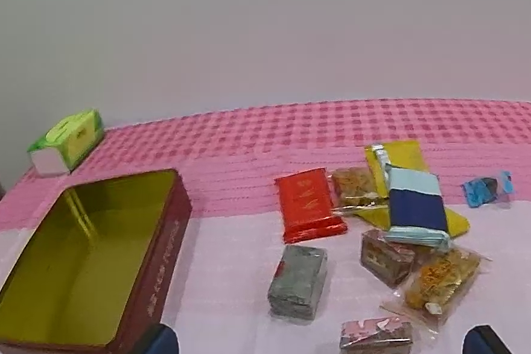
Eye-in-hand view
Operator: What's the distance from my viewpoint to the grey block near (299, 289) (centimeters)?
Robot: 28.5 centimeters
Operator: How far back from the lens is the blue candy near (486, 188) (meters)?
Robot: 0.374 meters
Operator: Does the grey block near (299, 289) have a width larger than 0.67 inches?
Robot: yep
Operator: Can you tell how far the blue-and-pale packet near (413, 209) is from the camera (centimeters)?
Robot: 32.6 centimeters
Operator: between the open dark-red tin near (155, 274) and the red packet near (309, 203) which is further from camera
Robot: the red packet
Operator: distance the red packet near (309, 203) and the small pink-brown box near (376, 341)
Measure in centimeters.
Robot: 18.5 centimeters
